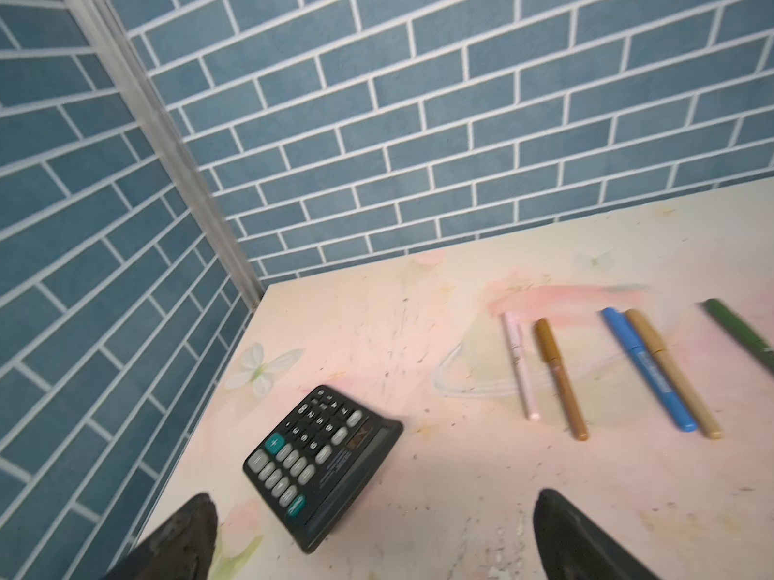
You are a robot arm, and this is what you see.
lateral correction for the black calculator at x=315, y=462: left 2.0 in
the pale pink pen at x=512, y=329 offset from the gripper tips along pointing direction: 10.3 in
the black calculator at x=315, y=462 ahead of fingertips along the gripper's axis: 6.1 in
the dark green pen at x=731, y=323 lateral side vs the fingertips: right
the pale pink pen at x=512, y=329 horizontal side vs hand: right
fingertip approach offset of the dark green pen at x=731, y=323: 8.1 in
